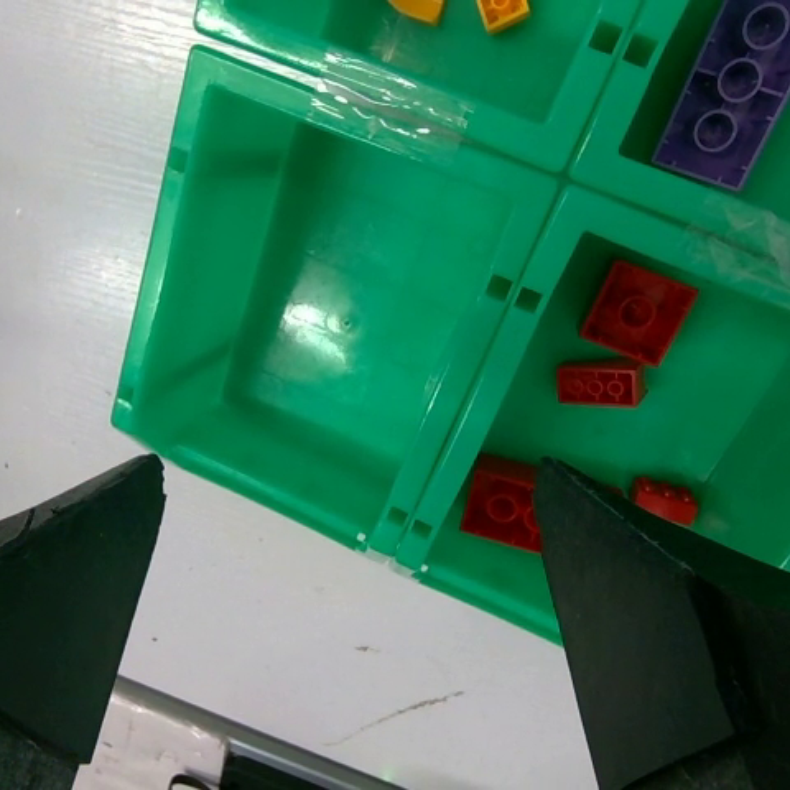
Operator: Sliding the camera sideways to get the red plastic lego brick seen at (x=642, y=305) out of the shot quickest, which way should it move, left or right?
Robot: left
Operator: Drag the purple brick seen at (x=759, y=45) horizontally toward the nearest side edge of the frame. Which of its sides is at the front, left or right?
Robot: right
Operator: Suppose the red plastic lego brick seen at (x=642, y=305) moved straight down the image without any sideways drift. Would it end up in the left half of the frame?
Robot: no
